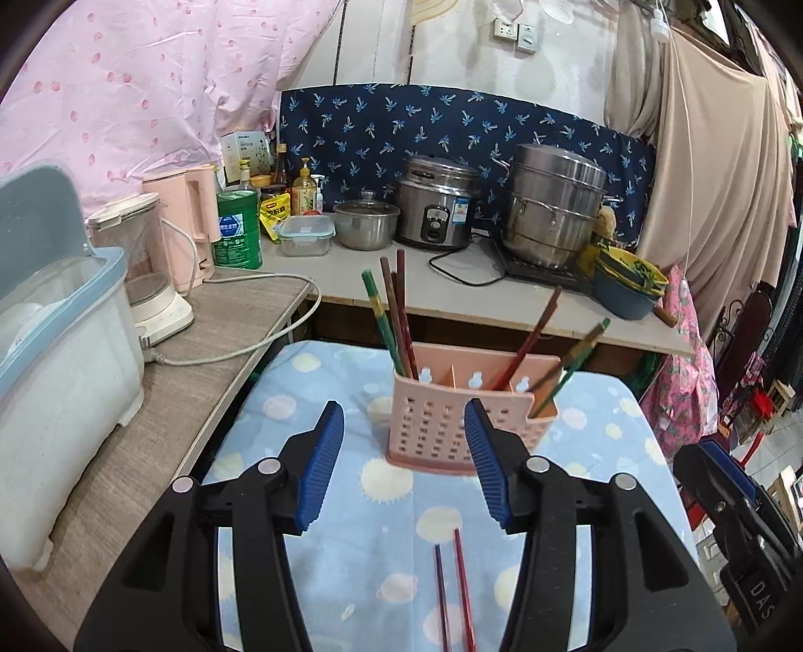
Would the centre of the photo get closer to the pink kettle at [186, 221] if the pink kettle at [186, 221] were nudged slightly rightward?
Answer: Yes.
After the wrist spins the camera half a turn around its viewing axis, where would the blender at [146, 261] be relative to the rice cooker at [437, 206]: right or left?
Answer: Right.
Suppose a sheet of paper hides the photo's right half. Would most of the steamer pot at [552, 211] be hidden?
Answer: Yes.
